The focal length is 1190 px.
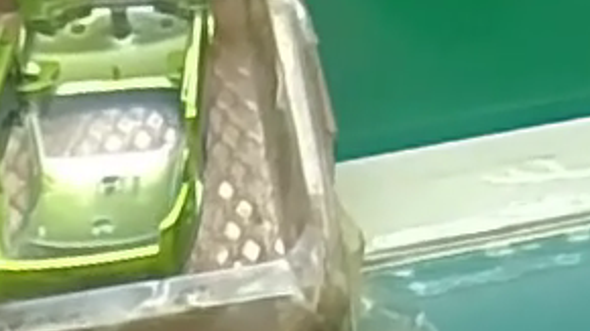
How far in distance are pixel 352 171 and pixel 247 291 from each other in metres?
0.154

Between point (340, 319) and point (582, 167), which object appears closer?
point (340, 319)

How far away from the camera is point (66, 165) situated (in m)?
0.299

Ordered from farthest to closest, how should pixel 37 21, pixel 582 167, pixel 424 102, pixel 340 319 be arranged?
pixel 424 102 > pixel 582 167 > pixel 37 21 > pixel 340 319

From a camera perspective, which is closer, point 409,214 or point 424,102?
point 409,214

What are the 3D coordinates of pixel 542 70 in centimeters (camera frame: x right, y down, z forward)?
(8.9, -3.4, 42.8)

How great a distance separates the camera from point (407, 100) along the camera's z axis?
434mm

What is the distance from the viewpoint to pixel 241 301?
0.220 meters

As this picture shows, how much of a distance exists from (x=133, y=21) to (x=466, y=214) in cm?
11.5

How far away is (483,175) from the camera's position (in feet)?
1.219

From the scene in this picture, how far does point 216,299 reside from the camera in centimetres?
22.0

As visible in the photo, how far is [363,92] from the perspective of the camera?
1.436 feet

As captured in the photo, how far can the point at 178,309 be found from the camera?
0.221 m

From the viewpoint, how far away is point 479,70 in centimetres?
43.5

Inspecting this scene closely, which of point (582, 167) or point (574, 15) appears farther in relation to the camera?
point (574, 15)

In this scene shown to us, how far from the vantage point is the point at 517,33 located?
440 mm

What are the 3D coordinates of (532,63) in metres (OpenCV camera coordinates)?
(0.086, -0.037, 0.431)

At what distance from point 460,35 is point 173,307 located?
0.248 meters

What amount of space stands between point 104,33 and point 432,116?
0.141m

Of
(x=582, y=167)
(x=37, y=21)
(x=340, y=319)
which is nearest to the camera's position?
(x=340, y=319)

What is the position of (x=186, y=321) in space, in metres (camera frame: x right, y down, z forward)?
(-0.020, 0.029, 0.222)
